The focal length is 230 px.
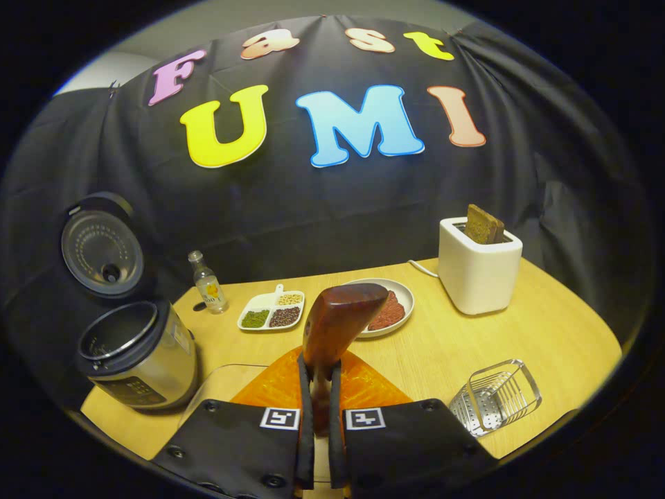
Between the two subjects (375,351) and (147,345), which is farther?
(375,351)

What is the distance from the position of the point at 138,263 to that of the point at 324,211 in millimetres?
512

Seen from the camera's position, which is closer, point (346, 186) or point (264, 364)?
point (264, 364)

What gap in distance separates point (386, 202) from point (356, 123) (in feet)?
0.95

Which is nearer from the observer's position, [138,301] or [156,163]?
[138,301]

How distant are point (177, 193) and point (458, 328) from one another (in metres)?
0.88

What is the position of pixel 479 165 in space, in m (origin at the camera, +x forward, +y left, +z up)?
(0.588, -0.513, 0.328)

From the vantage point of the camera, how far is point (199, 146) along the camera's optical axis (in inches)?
21.15

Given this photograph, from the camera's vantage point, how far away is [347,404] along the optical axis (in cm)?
7.3

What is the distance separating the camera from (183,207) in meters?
0.61

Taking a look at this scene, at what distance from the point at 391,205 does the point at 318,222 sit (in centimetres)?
22.7

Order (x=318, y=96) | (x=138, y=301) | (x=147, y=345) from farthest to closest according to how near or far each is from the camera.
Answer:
(x=318, y=96) > (x=138, y=301) > (x=147, y=345)

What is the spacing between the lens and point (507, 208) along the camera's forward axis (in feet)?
2.05

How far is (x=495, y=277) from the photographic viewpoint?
1.016 ft

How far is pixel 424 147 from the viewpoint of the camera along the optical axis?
0.58 m

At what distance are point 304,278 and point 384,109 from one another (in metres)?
0.66

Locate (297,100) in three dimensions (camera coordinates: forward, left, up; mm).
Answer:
(528, 99, 520)

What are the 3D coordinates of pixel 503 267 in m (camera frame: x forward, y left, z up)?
(0.299, -0.300, -0.034)

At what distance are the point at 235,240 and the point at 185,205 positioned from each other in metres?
0.23

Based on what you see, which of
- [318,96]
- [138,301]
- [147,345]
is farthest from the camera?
[318,96]

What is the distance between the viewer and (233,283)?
2.373 feet

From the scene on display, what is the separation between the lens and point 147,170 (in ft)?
1.73

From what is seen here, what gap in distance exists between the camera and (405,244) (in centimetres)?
68.4
